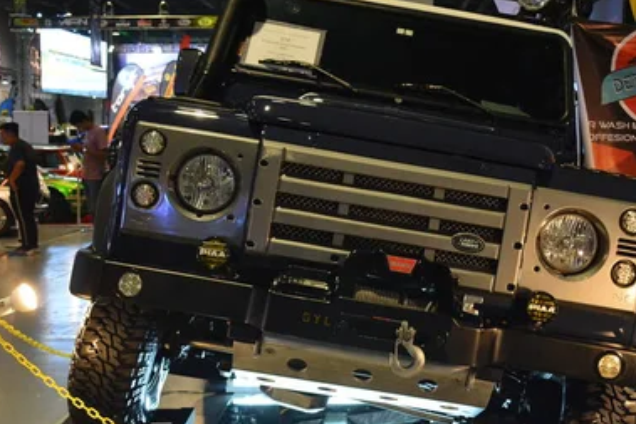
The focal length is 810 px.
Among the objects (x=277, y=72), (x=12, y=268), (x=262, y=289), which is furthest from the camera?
(x=12, y=268)

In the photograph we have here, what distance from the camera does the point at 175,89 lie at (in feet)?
13.3

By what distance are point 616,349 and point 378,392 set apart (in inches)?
33.1

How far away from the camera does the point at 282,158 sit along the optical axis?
280cm

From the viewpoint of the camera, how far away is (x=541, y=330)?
2758 mm

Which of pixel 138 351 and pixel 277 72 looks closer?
pixel 138 351

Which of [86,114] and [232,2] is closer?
[232,2]

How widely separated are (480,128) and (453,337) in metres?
0.83

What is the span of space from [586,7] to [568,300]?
2088mm

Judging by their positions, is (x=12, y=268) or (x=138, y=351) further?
(x=12, y=268)

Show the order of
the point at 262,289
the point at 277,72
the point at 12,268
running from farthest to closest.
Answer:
the point at 12,268 → the point at 277,72 → the point at 262,289

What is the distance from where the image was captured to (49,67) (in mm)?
24018

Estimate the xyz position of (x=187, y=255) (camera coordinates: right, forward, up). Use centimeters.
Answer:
(-45, 284, -15)

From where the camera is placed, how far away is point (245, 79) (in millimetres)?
3835

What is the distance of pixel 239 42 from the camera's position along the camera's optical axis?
3963 mm

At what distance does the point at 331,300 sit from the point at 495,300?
59 centimetres

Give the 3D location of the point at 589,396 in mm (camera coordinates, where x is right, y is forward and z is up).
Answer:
(1040, 3009, -706)

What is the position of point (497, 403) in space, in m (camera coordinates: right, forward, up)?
(0.74, 3.25, -0.78)

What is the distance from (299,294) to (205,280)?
0.33 meters

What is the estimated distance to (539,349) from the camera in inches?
106

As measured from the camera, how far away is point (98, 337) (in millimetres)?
3040

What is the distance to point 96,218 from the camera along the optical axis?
3.15m

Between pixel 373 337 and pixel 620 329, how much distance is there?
2.93 ft
